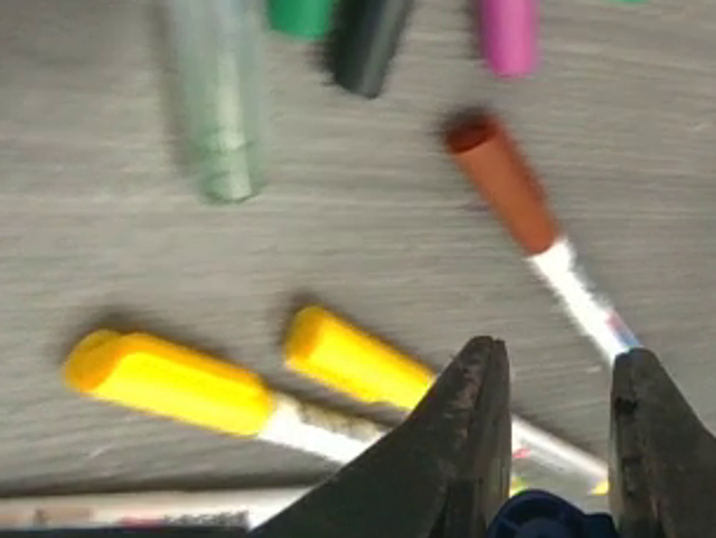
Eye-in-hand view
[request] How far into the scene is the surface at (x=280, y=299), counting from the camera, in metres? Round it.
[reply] 0.22
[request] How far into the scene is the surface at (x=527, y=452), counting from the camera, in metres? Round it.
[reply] 0.28
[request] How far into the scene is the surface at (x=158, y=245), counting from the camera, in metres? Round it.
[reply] 0.20
